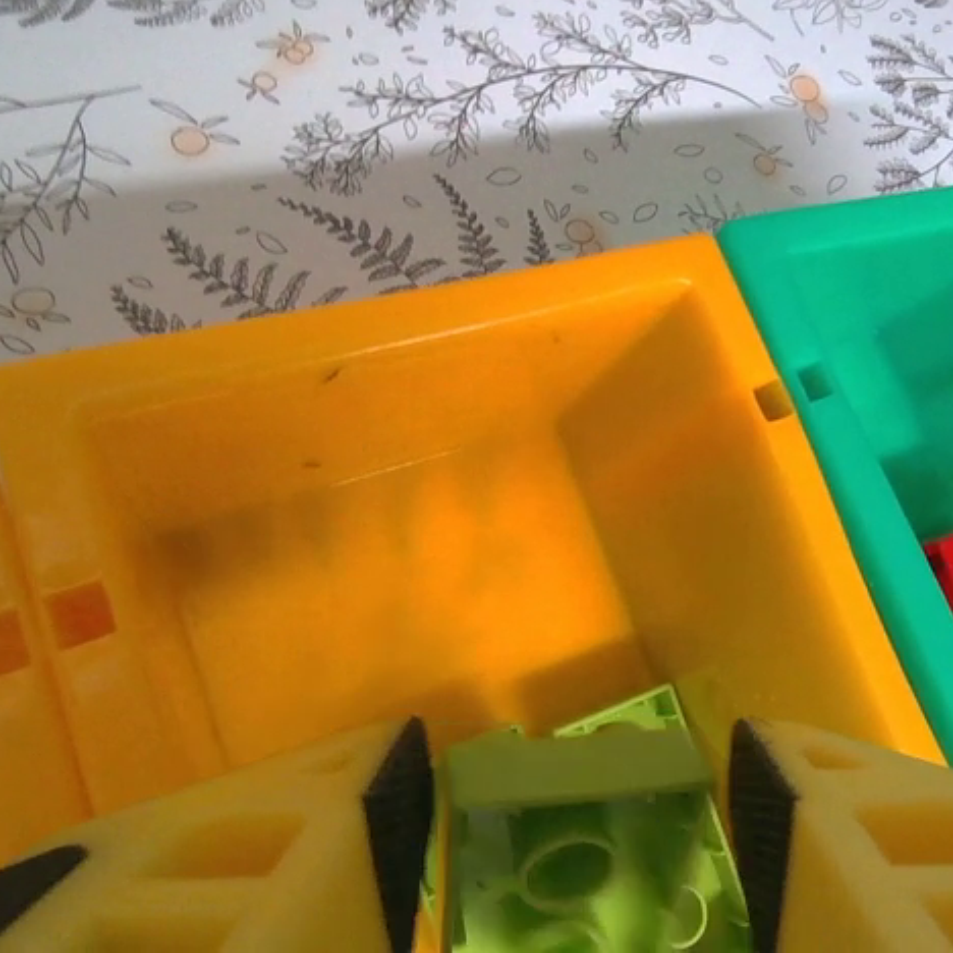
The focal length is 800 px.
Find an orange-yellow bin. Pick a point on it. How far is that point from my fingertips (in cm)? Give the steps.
Where the fingertips would meet: pixel (580, 755), depth ≈ 9.4 cm
Orange-yellow bin: pixel (528, 495), depth ≈ 20.3 cm
Forward = object depth − fingertip depth = 20.3 − 9.4 = 10.9 cm
Right of the fingertips ≈ -1.1 cm
Down from the fingertips ≈ -2.7 cm
Total distance = √(forward² + right² + down²) = √(10.9² + (-1.1)² + (-2.7)²) = 11.3 cm
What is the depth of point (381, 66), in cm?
22.6
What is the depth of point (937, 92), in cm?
31.1
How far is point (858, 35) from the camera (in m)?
0.304
